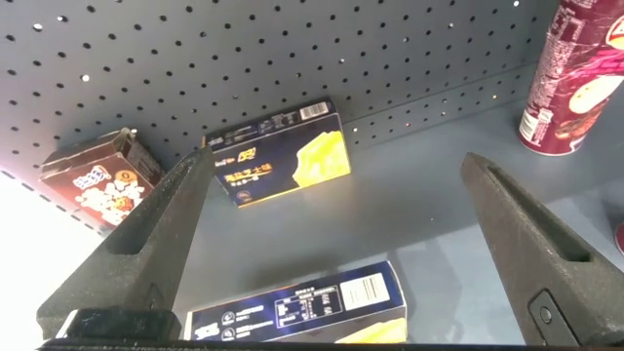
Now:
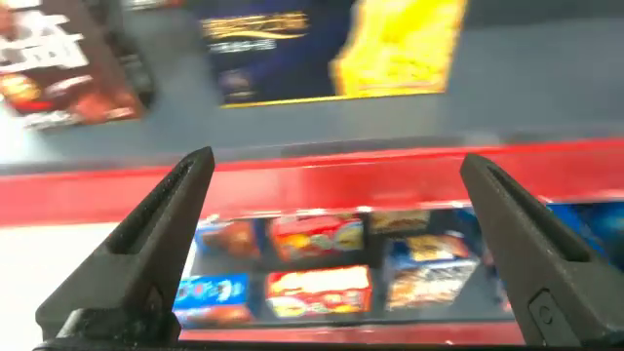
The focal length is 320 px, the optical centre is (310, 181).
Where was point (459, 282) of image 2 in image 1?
out of view
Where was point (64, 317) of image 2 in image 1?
on the gripper
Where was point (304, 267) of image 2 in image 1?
out of view
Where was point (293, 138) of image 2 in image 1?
out of view
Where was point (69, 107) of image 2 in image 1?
out of view
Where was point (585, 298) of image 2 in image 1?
on the gripper
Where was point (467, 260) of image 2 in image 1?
out of view
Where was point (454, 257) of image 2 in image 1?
out of view
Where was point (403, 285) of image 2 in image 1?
out of view
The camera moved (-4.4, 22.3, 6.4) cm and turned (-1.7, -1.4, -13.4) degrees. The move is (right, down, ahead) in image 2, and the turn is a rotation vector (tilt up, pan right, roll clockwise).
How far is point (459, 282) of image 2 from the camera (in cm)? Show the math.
Match in image 1: out of view, so can't triangulate
Depth by eye ~ 43.2 cm
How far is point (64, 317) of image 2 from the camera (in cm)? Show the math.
Match in image 1: it moves with the camera, so can't triangulate
Depth by eye ~ 6.4 cm
